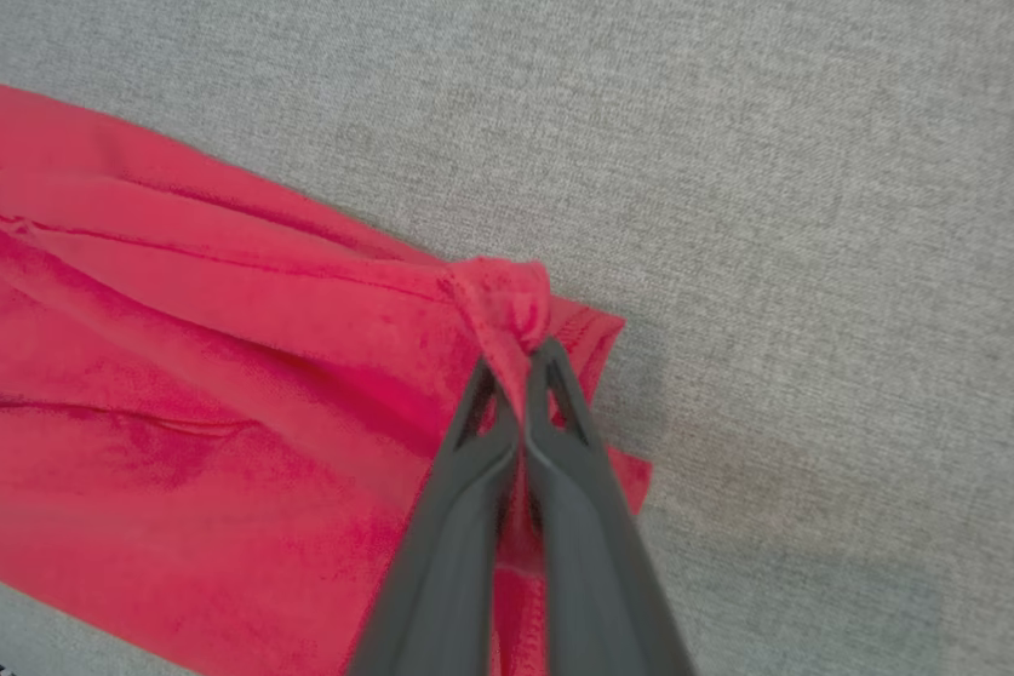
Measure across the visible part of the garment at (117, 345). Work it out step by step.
Physical span ≈ 14.8 cm
Endpoints: (32, 595), (186, 146)
Apparent span = √((186 - 32)² + (595 - 146)²) = 475 px
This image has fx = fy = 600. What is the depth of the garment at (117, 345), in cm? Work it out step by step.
Distance = focal length · physical span / apparent span = 600 · 14.8 / 475 = 18.7 cm
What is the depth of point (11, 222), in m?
0.18
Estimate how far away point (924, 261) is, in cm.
14.1
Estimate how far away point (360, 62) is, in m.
0.18
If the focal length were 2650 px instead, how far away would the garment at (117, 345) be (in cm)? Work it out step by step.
Distance = focal length · physical span / apparent span = 2650 · 14.8 / 475 = 82.6 cm
